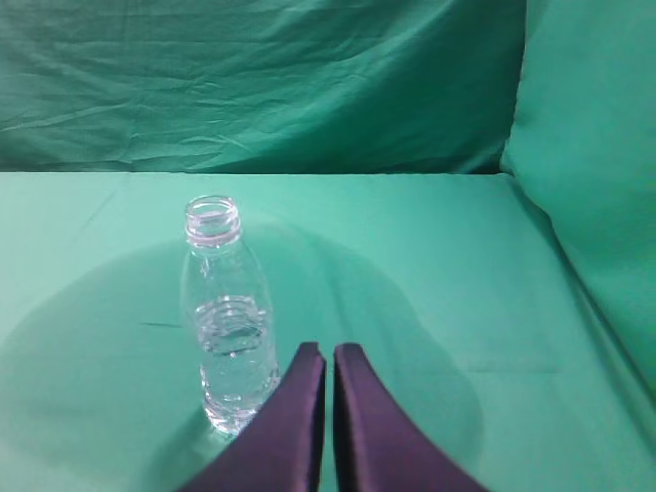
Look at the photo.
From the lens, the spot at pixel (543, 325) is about 43.4 centimeters away.
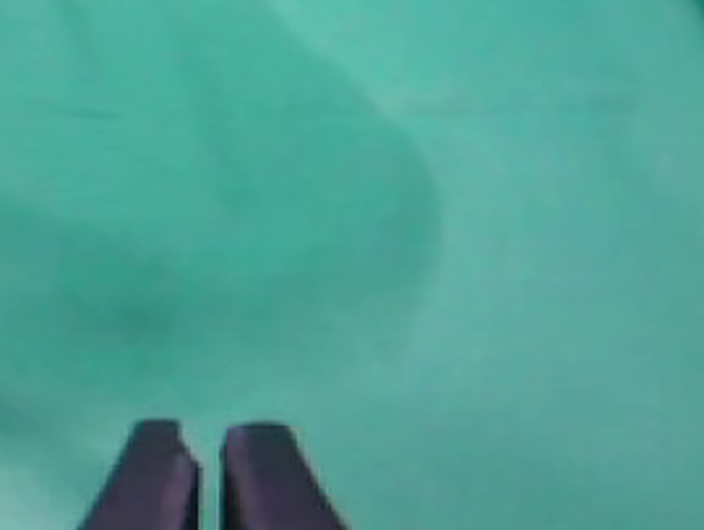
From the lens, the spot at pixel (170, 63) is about 39.1 centimeters away.
